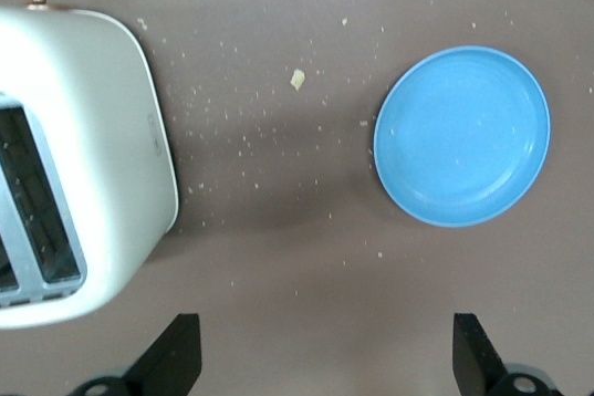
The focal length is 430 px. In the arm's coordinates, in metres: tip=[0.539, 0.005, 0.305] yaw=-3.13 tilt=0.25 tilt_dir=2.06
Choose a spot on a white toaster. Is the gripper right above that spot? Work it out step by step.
White toaster: pixel (87, 186)
Spot straight below the gripper: (311, 132)
Offset right in the image: about -0.154 m
Offset up in the image: about 0.009 m (measured in the arm's xy plane; from this camera angle, the point appears below the landing spot)
Image right, in the arm's axes = (cos(yaw), sin(yaw)) = (cos(-3.13), sin(-3.13)) = (-1.000, -0.012)
Image up, in the arm's axes = (-sin(yaw), cos(yaw)) = (0.012, -1.000)
Move = offset right * image right + offset up * image up = -0.154 * (-1.000, -0.012) + 0.009 * (0.012, -1.000) = (0.154, -0.007) m
New position = tip + move = (0.539, 0.005) + (0.154, -0.007) = (0.693, -0.002) m
Distance to move = sqrt(0.154^2 + (-0.007)^2) = 0.154 m
Lined up (within 0.02 m)? 0.154 >= 0.02, so no
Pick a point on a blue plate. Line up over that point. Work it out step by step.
Blue plate: pixel (464, 131)
Spot straight below the gripper: (311, 132)
Offset right in the image: about 0.170 m
Offset up in the image: about -0.007 m
Image right, in the arm's axes = (cos(yaw), sin(yaw)) = (cos(-3.13), sin(-3.13)) = (-1.000, -0.012)
Image up, in the arm's axes = (-sin(yaw), cos(yaw)) = (0.012, -1.000)
Move = offset right * image right + offset up * image up = 0.170 * (-1.000, -0.012) + (-0.007) * (0.012, -1.000) = (-0.170, 0.005) m
New position = tip + move = (0.539, 0.005) + (-0.170, 0.005) = (0.369, 0.010) m
Distance to move = sqrt((-0.170)^2 + 0.005^2) = 0.170 m
Lined up before moving (within 0.02 m)? 0.170 >= 0.02, so no
